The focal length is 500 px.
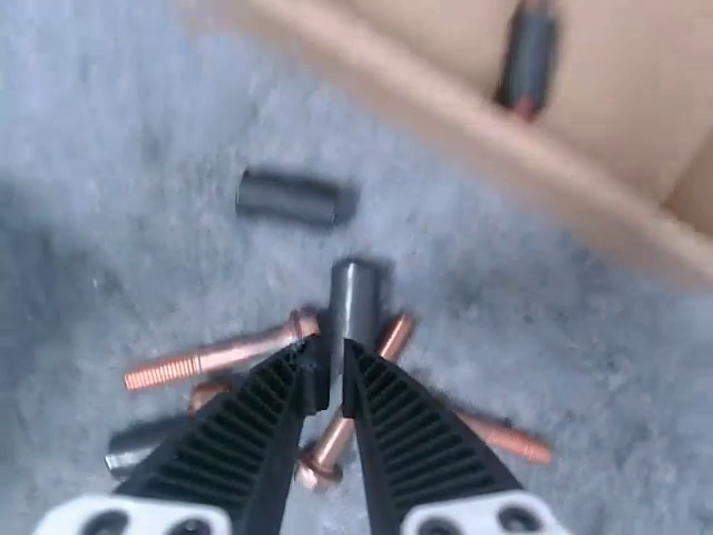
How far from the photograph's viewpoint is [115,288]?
18.5cm

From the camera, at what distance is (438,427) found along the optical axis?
96 mm

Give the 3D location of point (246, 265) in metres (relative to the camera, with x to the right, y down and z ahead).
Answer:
(-0.045, -0.001, 0.189)

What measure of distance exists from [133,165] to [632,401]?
0.712 feet

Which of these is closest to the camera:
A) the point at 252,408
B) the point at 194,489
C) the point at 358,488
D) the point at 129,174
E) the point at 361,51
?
the point at 194,489

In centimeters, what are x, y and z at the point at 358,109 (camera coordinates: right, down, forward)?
(-0.3, -5.9, 18.7)

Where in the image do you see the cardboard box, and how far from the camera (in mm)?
(446,112), 124 mm

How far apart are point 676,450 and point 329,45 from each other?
0.703ft

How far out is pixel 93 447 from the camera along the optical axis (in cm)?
19.2

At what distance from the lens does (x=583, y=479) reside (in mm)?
212

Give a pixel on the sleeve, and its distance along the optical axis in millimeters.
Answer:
[358, 292], 177 millimeters

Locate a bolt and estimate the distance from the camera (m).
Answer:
[206, 362], 0.181 m

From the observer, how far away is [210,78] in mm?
181

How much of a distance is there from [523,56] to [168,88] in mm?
125

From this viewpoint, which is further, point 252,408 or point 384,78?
point 384,78

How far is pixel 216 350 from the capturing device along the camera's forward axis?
0.598ft

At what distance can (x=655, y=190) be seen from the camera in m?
0.199

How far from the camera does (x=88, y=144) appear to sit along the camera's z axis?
17.9 centimetres

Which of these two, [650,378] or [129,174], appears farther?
[650,378]

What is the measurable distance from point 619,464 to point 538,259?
0.096 m
